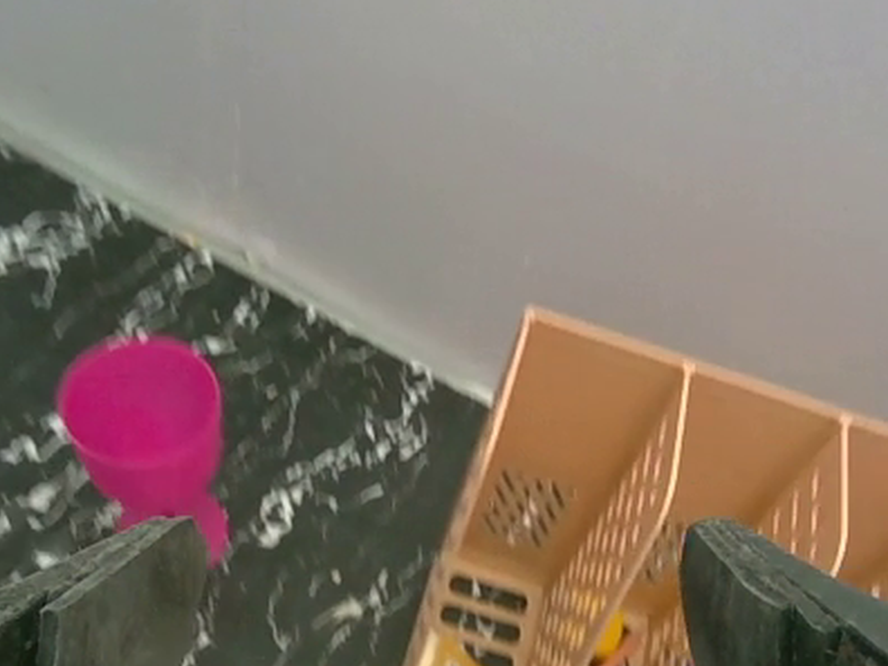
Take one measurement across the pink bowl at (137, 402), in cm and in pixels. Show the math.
Actual size ≈ 8.1 cm
Opposite edges: (66, 427), (220, 427)
Apparent size = 220 − 66 = 154 px
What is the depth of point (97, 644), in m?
0.11
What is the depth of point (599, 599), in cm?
45.1
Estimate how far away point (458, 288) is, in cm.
69.4
